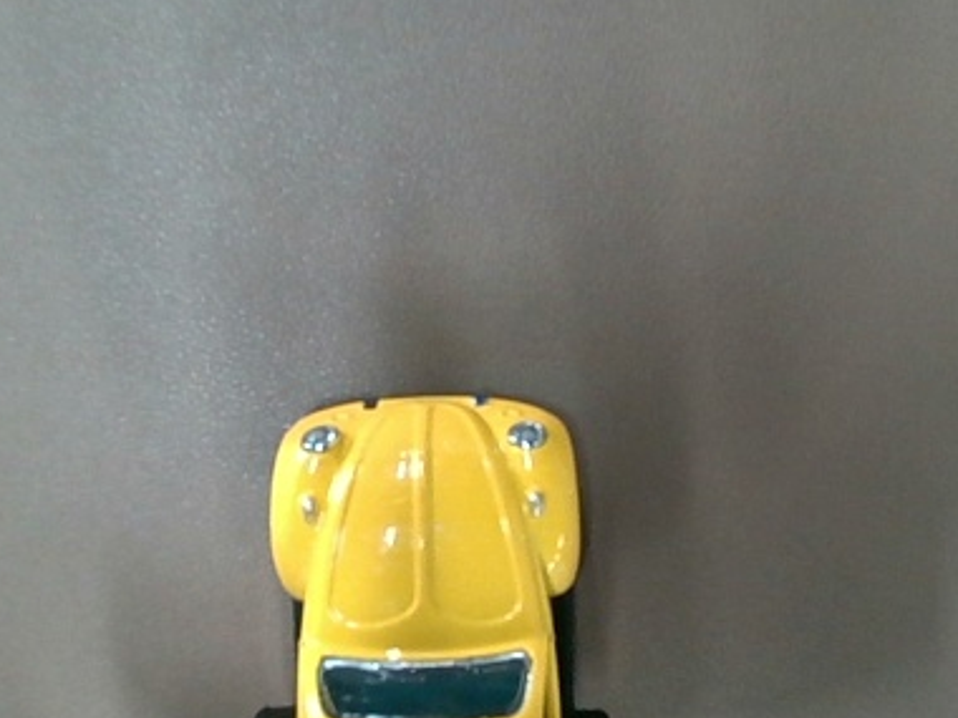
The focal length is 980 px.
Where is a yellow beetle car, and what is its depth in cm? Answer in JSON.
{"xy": [424, 512], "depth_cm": 13.9}
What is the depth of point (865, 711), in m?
0.171
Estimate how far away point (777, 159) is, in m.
0.159
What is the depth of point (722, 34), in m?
0.157
